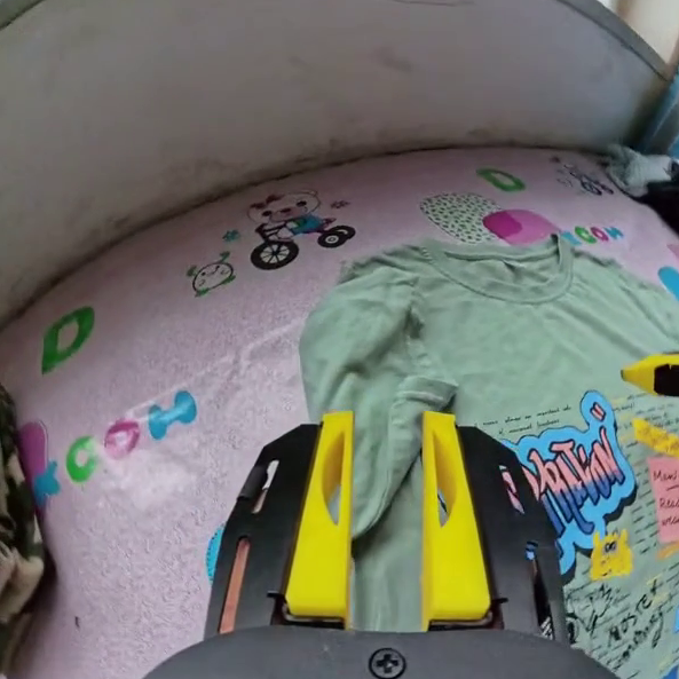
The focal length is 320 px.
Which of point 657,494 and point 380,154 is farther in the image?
point 380,154

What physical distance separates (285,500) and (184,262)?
1.297ft

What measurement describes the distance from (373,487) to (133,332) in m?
0.308

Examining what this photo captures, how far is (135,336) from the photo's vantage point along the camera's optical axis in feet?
1.076

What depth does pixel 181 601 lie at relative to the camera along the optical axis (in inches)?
6.63

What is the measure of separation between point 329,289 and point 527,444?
0.800ft

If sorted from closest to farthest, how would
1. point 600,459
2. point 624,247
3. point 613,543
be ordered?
point 613,543, point 600,459, point 624,247

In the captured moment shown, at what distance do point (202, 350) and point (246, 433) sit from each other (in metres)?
0.105

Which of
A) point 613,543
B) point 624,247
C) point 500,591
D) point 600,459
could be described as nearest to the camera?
point 500,591

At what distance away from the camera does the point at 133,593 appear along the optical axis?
0.170 m

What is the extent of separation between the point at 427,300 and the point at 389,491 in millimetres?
198

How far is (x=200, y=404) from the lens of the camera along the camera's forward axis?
0.269m

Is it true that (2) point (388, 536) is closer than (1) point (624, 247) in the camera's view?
Yes

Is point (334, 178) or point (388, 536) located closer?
point (388, 536)

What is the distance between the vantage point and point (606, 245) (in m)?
0.428

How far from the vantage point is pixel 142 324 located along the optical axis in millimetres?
338

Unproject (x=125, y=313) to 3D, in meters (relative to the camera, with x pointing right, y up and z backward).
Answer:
(-0.259, 0.045, -0.353)

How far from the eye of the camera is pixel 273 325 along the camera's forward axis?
12.53 inches

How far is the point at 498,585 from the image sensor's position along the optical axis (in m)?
0.050

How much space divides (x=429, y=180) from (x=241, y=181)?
305 mm

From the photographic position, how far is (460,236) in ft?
1.338

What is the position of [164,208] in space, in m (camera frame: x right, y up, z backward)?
(-0.276, 0.218, -0.468)

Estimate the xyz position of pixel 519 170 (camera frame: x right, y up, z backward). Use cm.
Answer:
(35.6, 37.7, -58.1)
